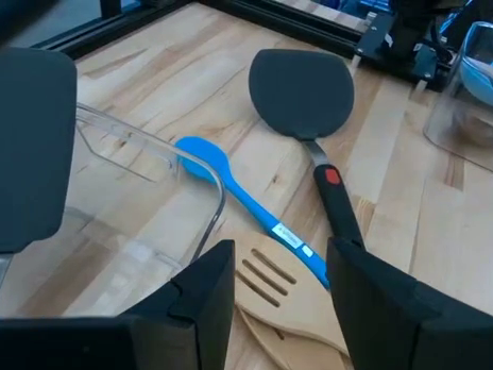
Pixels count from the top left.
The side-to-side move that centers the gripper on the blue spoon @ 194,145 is 69 millimetres to the left.
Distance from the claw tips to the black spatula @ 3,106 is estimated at 197 millimetres.
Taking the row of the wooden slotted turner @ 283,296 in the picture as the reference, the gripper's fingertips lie above it.
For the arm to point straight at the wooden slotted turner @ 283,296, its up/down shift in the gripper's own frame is 102 millimetres down.
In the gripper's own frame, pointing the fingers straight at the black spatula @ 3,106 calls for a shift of 159 millimetres to the left and 35 millimetres up.
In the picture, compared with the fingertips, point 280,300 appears lower.
